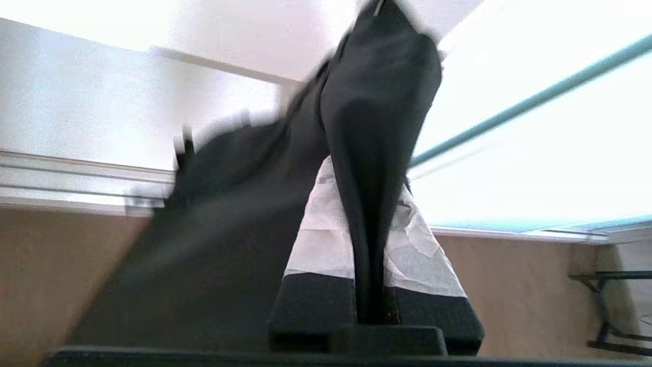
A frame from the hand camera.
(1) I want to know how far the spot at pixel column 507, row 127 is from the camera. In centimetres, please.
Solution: Its depth is about 45.0 centimetres.
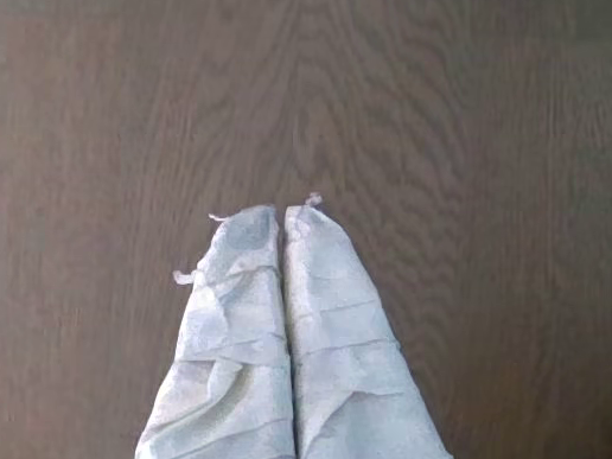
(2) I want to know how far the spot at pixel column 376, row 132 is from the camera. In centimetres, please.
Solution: Its depth is about 59.4 centimetres.
